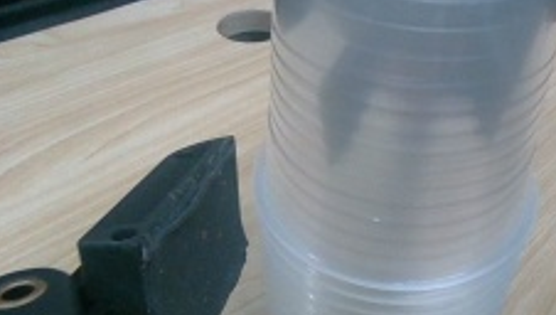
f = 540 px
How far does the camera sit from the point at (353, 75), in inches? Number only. 3.5
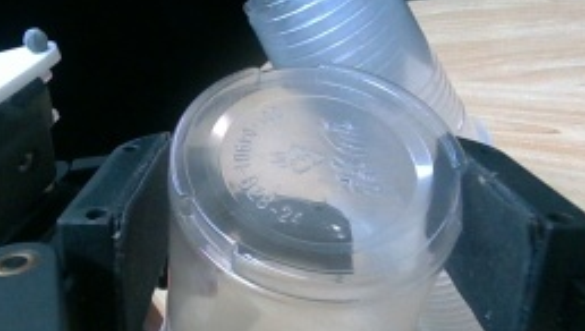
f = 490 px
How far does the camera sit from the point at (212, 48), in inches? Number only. 43.8
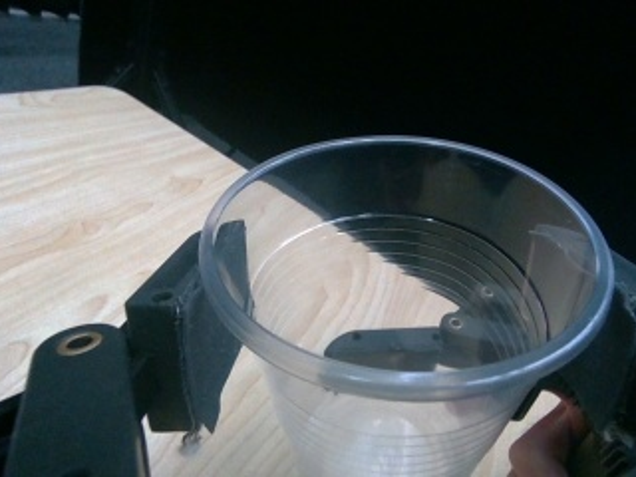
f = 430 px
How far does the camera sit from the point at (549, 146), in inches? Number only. 26.7
